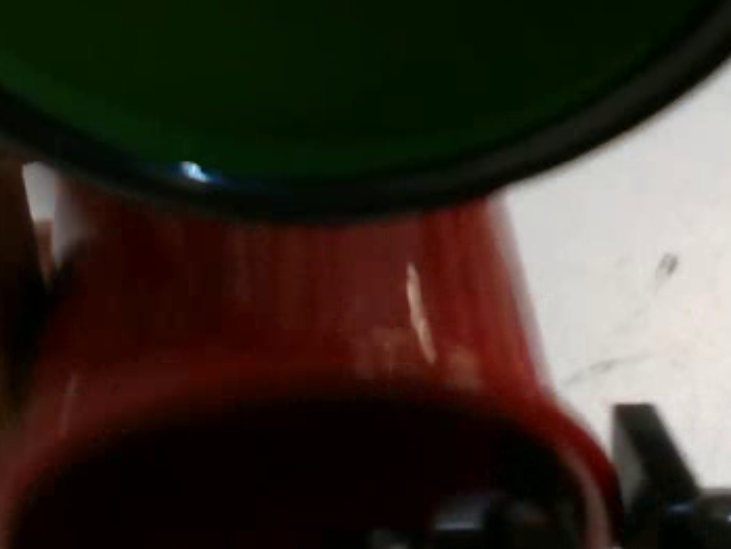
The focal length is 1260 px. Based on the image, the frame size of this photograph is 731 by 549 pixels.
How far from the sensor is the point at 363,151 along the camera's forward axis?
4.59 inches

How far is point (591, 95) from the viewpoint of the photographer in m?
0.108

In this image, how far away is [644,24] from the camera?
0.351 ft

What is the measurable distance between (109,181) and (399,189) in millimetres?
26

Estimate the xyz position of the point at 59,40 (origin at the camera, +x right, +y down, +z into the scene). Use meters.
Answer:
(-0.028, -0.022, 0.117)

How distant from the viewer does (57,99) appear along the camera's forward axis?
0.372 ft

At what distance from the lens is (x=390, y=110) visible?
119 millimetres

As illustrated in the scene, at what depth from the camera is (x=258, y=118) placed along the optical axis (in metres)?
0.119

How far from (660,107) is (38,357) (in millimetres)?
125

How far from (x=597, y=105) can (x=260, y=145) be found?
3.1cm

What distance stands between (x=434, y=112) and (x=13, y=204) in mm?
91

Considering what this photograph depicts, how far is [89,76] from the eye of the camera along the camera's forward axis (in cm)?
11.7

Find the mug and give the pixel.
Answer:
(317, 327)

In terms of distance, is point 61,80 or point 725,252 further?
point 725,252

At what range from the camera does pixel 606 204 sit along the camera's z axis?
36.5 cm

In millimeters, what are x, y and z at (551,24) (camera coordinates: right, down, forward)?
(17, -23, 114)

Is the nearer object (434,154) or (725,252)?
(434,154)

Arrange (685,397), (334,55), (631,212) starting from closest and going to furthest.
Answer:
(334,55)
(685,397)
(631,212)
